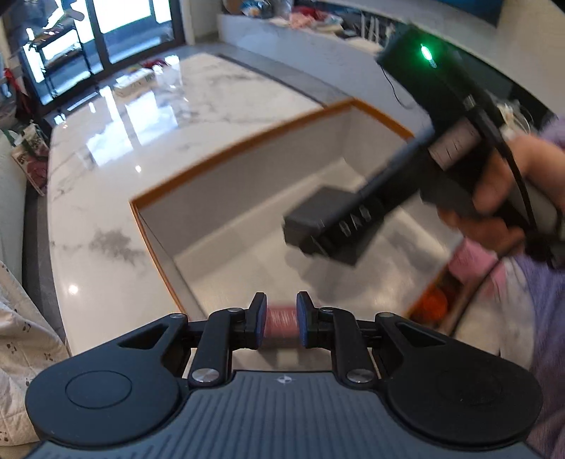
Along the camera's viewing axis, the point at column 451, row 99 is 9 cm out.
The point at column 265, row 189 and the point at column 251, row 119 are 22 cm apart.
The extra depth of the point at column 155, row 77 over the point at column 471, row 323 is 41 cm.
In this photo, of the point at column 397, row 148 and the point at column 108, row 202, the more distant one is the point at column 108, row 202.
